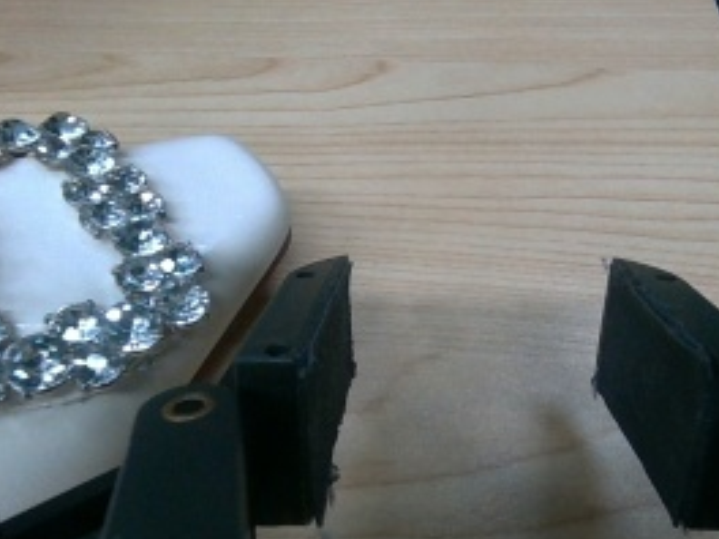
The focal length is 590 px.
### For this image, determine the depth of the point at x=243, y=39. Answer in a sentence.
The depth of the point at x=243, y=39 is 0.193 m.

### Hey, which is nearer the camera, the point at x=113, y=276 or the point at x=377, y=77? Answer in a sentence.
Of the point at x=113, y=276 and the point at x=377, y=77, the shallower in depth is the point at x=113, y=276.

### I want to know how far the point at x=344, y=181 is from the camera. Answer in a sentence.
From the viewpoint of this photo, the point at x=344, y=181 is 0.155 m away.

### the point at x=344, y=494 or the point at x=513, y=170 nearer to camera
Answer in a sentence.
Out of the point at x=344, y=494 and the point at x=513, y=170, closest to the camera is the point at x=344, y=494.

